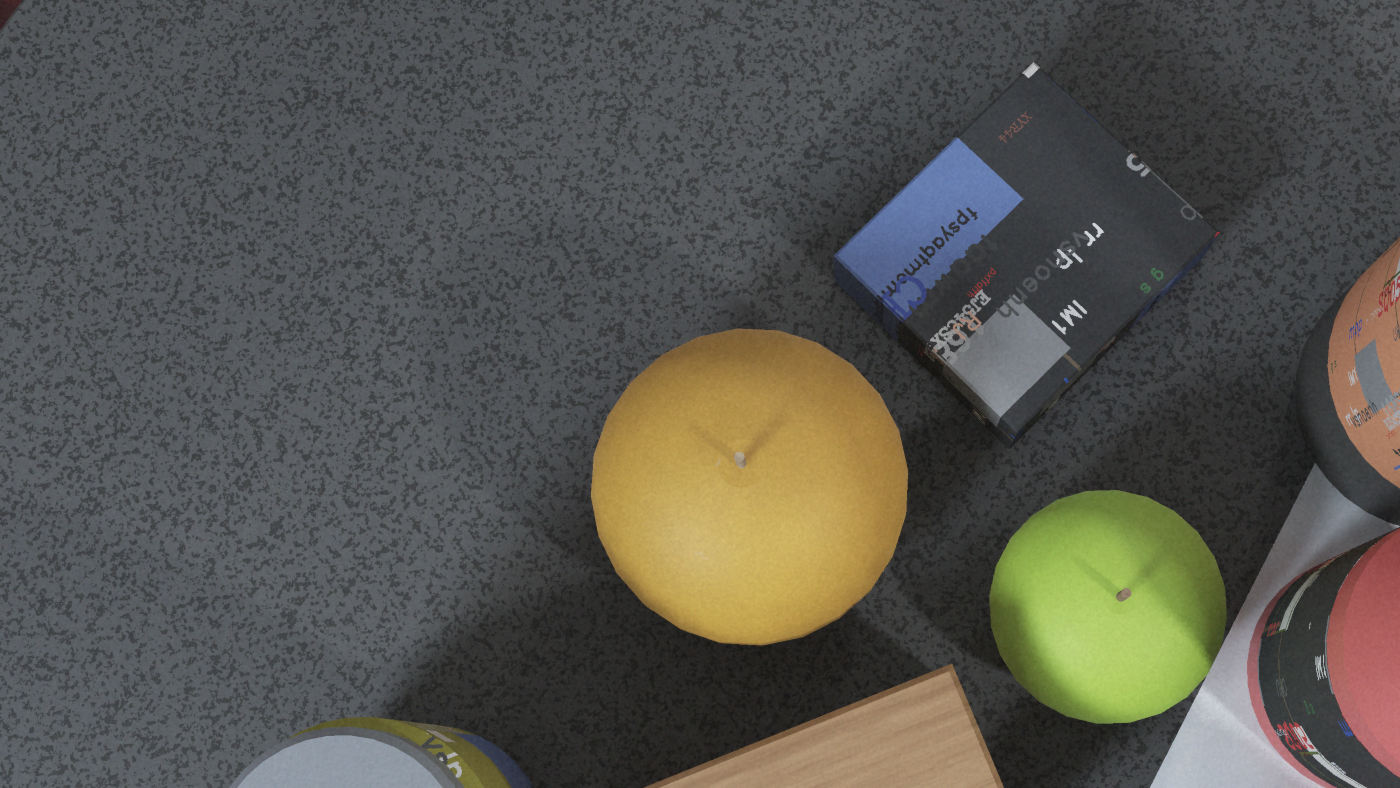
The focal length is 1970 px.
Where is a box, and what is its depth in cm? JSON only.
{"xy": [1022, 254], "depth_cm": 54.3}
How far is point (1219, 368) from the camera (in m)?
0.56
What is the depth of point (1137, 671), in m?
0.50
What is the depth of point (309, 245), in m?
0.59
